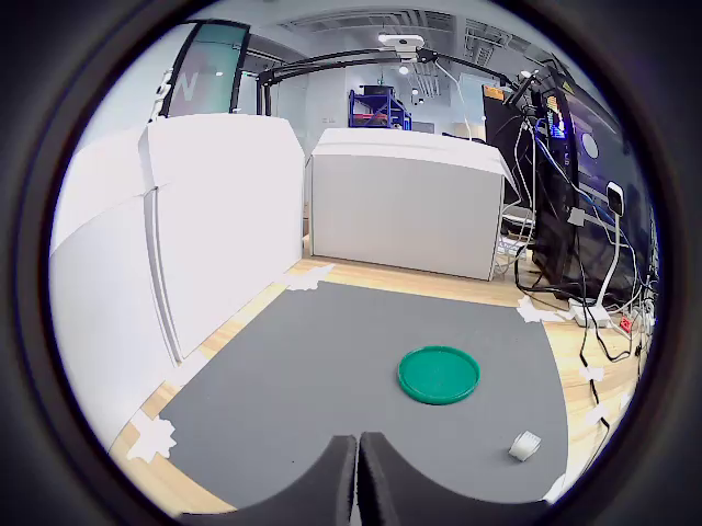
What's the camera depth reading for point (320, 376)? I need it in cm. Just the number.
28.8
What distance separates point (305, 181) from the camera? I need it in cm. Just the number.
54.7
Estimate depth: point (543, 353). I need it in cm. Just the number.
29.9
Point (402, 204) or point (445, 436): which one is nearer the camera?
point (445, 436)
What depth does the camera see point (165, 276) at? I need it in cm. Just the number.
24.8
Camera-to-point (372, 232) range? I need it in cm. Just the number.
54.5
